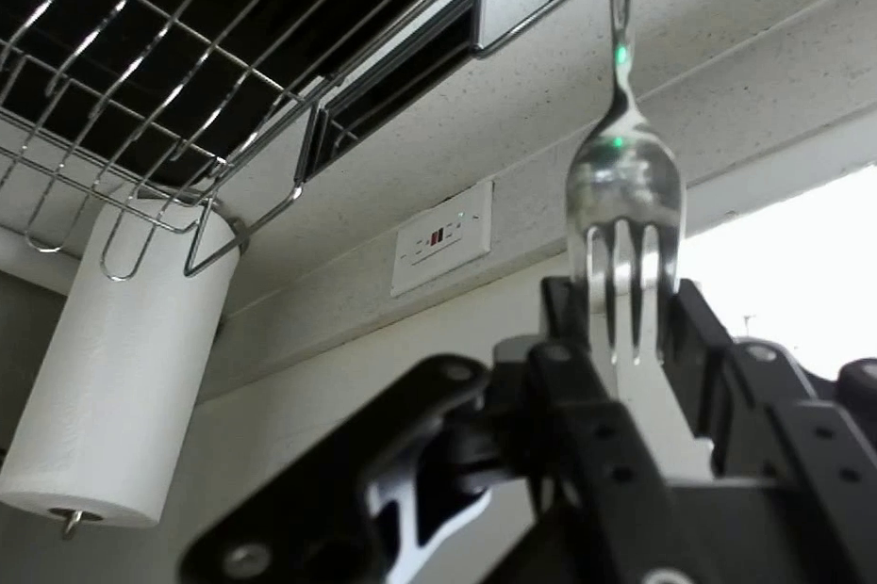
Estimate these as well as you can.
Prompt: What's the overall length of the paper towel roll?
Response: 0.266 m

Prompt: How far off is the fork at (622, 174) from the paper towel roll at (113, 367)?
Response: 0.555 m

